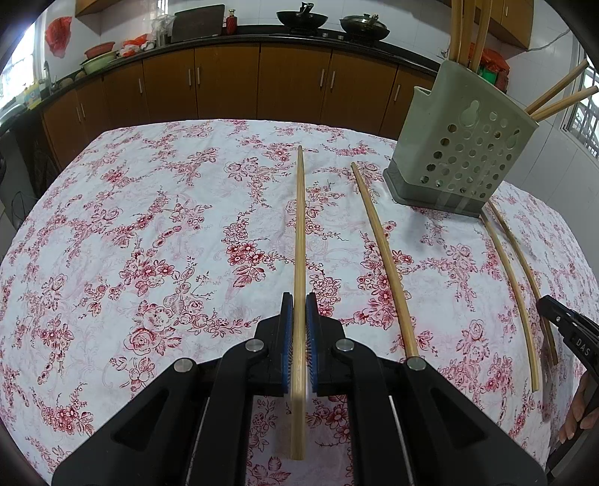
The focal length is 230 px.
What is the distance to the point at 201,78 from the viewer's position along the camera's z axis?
1004 mm

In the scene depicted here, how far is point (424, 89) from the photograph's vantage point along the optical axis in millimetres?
147

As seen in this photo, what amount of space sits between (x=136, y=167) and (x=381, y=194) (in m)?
0.269

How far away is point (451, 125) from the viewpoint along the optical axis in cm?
13.9

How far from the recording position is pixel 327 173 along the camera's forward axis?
22.3 centimetres

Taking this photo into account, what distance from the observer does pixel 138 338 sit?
103mm

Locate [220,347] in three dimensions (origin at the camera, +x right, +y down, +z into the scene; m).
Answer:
(-0.042, 0.057, 0.111)

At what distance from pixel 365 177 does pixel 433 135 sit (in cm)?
8.9

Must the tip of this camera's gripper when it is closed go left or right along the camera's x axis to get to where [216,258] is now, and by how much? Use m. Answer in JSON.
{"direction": "left", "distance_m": 0.054}

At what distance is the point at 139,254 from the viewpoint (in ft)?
0.454

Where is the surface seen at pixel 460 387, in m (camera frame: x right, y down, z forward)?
(0.107, 0.095, 0.101)

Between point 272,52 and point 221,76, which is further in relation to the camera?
point 221,76

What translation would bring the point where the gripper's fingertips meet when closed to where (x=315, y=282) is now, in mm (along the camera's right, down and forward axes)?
(11, -10, 14)

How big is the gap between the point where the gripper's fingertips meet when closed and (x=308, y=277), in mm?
21

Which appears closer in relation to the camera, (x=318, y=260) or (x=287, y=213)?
(x=318, y=260)

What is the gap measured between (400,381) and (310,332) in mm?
40

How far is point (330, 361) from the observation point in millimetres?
71

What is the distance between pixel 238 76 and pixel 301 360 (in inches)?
54.80

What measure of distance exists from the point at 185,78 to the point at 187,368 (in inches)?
59.47

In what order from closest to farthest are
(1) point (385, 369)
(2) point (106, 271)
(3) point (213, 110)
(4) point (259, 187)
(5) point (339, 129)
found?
(1) point (385, 369)
(2) point (106, 271)
(4) point (259, 187)
(5) point (339, 129)
(3) point (213, 110)

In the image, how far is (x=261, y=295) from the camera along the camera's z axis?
13.4 centimetres

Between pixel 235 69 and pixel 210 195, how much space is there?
49.37 inches

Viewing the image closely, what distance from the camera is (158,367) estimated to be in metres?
0.096

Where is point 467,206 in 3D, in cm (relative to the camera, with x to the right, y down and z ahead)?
(19.4, -4.1, 21.1)

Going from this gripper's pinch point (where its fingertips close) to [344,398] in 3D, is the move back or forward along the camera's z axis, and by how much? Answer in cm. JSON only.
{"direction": "back", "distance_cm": 3.0}

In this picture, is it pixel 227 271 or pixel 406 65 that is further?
pixel 406 65

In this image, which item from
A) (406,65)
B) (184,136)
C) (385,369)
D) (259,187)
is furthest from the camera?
(406,65)
